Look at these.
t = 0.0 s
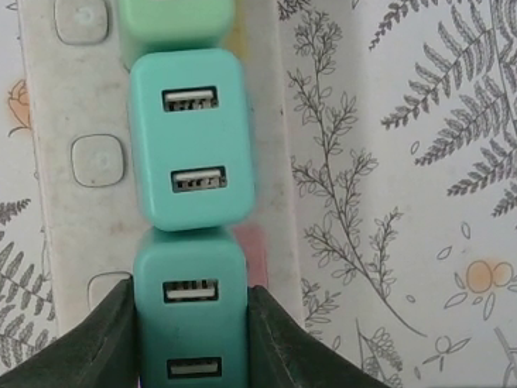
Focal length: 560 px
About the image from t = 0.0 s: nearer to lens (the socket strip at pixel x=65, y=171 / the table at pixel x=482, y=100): socket strip
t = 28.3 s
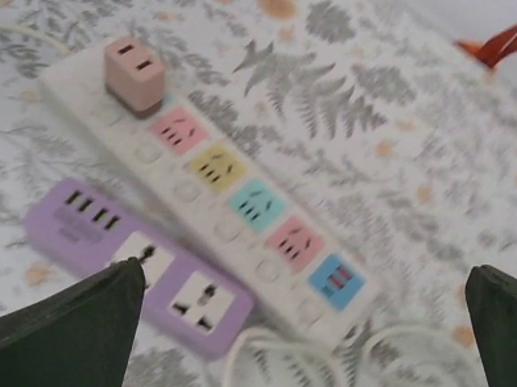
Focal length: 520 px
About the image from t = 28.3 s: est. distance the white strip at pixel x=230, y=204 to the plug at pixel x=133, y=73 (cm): 11
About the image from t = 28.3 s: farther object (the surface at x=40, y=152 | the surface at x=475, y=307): surface at x=40, y=152
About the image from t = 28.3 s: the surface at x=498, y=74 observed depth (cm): 62
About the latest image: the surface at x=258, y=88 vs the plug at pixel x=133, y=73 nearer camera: plug at pixel x=133, y=73
